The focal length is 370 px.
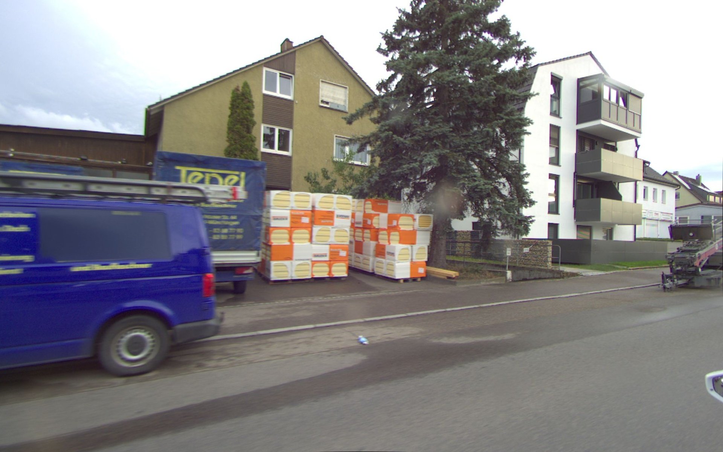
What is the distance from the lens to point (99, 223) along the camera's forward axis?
4029 millimetres

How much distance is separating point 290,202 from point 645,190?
41.8 m

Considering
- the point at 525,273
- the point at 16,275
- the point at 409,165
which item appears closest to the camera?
the point at 16,275

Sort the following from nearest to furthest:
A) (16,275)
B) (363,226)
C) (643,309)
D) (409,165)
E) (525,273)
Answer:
(16,275) < (643,309) < (409,165) < (363,226) < (525,273)

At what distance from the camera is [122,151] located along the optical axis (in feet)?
61.8

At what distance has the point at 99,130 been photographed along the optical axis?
18112mm

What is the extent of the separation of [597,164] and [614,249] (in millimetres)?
5845

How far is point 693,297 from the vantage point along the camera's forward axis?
9.19m

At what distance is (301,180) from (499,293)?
11.9 m

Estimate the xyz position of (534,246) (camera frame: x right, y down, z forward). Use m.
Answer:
(7.38, 0.74, 16.01)

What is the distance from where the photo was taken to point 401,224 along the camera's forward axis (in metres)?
11.7

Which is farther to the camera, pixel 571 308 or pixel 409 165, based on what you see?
pixel 409 165

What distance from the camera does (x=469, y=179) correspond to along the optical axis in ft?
35.1

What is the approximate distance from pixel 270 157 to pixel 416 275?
9.69 metres

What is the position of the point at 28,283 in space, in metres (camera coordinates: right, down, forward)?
(-3.30, 0.52, 3.64)

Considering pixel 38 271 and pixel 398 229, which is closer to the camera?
pixel 38 271

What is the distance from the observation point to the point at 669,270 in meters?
12.5

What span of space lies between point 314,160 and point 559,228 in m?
15.1

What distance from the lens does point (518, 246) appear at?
16.7 m

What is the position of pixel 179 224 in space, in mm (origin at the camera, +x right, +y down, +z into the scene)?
(-2204, -50, 4419)

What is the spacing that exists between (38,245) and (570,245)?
19555 millimetres

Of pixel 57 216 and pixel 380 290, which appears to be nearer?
pixel 57 216

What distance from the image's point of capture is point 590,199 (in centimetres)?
2211
